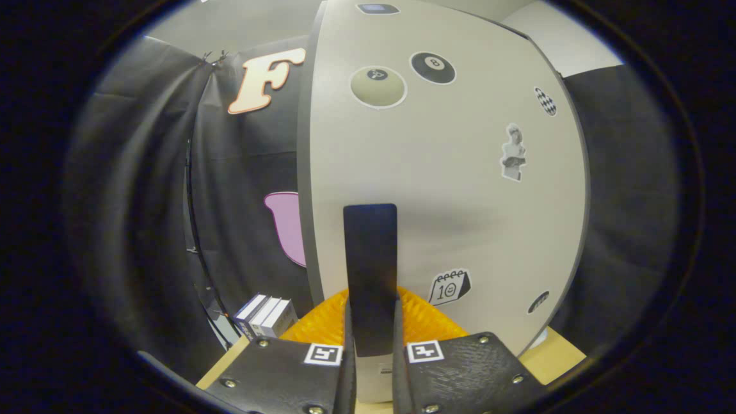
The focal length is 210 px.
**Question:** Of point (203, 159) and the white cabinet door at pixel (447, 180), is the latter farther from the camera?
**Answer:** No

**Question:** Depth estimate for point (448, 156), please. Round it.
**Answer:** About 15 cm

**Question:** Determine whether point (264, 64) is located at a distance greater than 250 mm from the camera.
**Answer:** Yes

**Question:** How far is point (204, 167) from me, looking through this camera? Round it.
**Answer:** About 57 cm

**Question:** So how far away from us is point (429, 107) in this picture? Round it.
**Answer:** About 15 cm

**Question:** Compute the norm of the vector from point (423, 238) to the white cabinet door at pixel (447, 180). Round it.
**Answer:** About 6 cm

